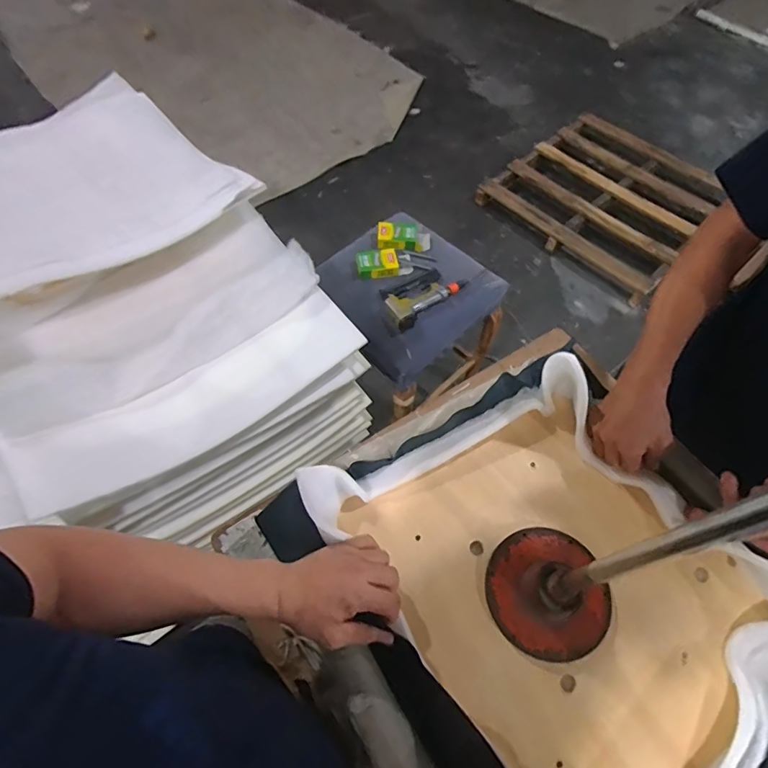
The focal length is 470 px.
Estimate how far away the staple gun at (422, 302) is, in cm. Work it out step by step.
Endpoints: (392, 320), (467, 280)
True span: about 23.0 cm
Apparent span = sqrt((467 - 392)^2 + (320 - 280)^2) = 85 px
Depth = focal length * true span / apparent span = 470 * 23.0 / 85 = 127.2 cm
